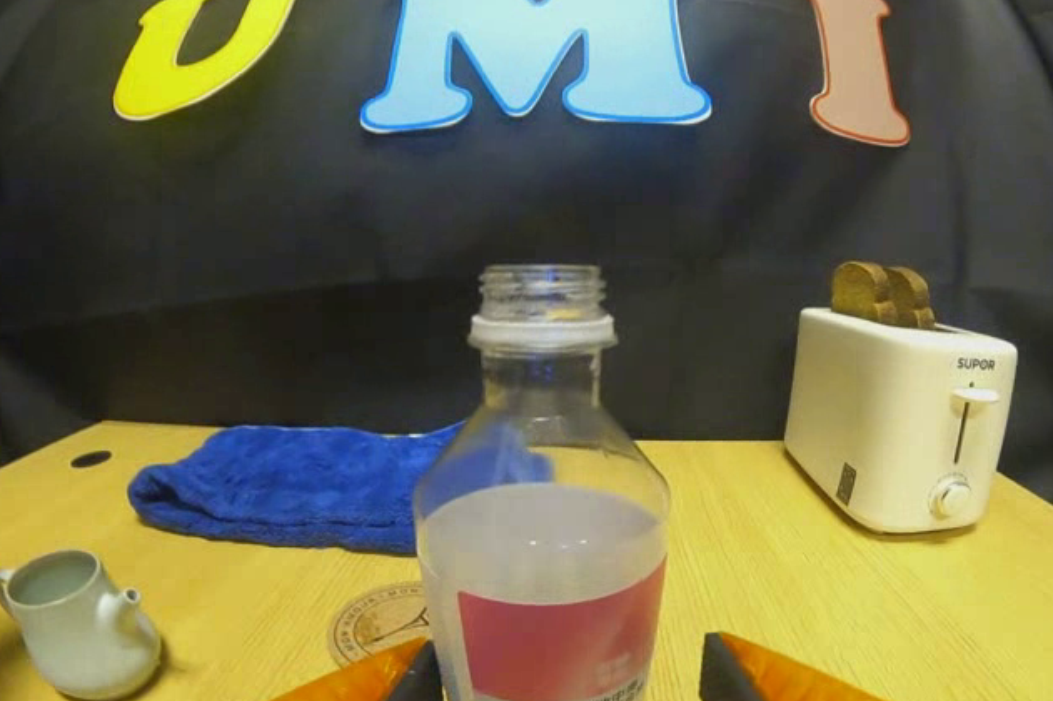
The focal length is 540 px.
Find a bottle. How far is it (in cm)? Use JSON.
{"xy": [543, 491], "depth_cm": 10.2}
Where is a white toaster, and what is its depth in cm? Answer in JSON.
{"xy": [900, 391], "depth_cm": 31.0}
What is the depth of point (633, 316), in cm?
55.3
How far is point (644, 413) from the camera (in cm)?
58.9
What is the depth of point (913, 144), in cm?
46.0
